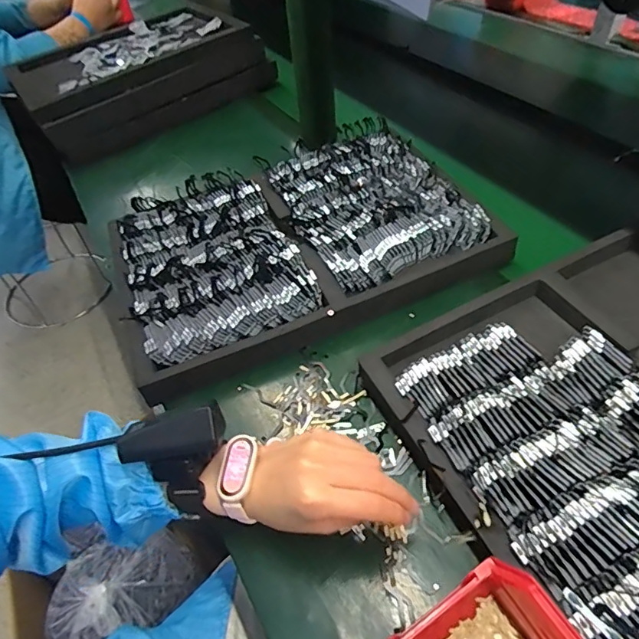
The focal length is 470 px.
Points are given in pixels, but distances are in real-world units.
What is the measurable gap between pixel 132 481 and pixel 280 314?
0.219m

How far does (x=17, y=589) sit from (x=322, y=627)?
808 millimetres

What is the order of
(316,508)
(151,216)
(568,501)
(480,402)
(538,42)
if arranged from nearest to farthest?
(316,508) < (568,501) < (480,402) < (151,216) < (538,42)

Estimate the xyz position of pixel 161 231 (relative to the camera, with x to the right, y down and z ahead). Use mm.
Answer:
(-201, -111, 592)

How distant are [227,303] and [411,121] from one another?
1105mm

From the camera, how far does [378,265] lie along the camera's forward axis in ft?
1.697

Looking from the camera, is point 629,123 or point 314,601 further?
point 629,123

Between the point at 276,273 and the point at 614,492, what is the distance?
36.6 centimetres

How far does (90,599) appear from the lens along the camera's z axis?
2.622 feet

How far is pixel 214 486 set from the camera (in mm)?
337

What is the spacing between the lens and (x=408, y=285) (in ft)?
1.646

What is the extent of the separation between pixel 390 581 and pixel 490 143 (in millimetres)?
1244

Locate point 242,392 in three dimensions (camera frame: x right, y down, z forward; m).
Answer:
(-0.078, 0.074, 0.473)

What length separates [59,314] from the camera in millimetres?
1555

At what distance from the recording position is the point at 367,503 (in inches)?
11.65

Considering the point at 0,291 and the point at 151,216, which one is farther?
the point at 0,291

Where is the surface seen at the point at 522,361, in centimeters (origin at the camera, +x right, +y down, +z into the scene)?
(18.0, 3.7, 41.4)

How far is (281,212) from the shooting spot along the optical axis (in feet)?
1.959

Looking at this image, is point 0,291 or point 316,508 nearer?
point 316,508

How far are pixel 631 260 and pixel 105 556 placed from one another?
98.4 cm

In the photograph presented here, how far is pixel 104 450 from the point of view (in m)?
0.335

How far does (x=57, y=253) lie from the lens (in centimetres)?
170.4

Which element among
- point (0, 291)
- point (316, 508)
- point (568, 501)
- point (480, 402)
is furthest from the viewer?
point (0, 291)
